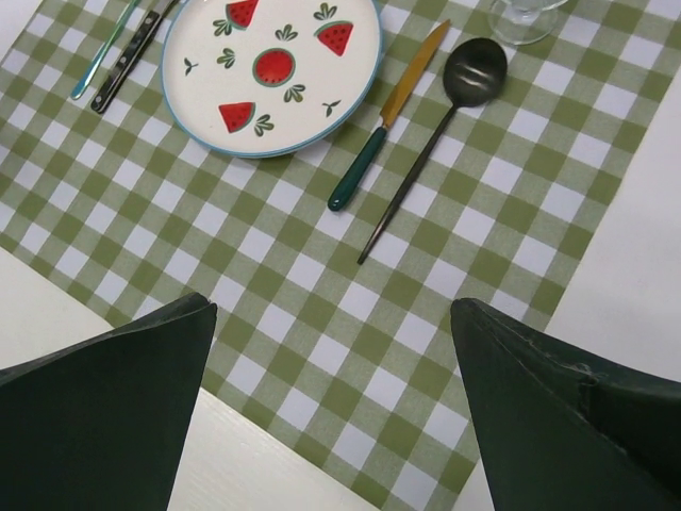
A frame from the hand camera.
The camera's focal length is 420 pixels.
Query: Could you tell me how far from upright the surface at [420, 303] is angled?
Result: 88°
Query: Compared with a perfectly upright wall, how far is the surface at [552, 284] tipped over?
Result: 90°
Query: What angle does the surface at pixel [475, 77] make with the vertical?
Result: 63°
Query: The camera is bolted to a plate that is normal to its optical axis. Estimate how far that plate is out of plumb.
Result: 77°
